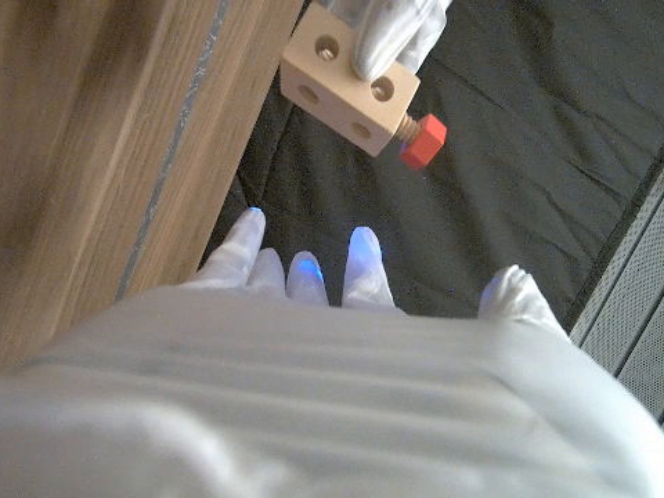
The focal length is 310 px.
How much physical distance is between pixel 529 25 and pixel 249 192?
0.626m

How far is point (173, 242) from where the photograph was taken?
0.462 meters

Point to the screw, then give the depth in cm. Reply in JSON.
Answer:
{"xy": [419, 139], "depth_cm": 15.3}

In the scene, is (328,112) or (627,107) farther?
(627,107)

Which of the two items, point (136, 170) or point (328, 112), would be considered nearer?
point (328, 112)

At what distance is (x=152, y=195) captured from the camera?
353 mm

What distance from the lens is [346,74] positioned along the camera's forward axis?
14.0cm

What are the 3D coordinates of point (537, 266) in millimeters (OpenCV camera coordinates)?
(462, 37, 681)

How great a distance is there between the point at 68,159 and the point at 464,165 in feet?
2.059

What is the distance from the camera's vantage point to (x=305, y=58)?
0.137 metres

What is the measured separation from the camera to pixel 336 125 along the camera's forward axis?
158 millimetres

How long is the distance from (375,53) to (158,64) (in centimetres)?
23.1

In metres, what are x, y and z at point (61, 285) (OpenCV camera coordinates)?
(-0.234, 0.030, 0.274)

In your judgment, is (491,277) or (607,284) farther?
(607,284)

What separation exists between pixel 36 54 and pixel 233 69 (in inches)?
10.19

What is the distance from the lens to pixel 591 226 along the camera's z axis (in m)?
0.674

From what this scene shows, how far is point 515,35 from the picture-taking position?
611 mm

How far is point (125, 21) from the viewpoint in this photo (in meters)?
0.224
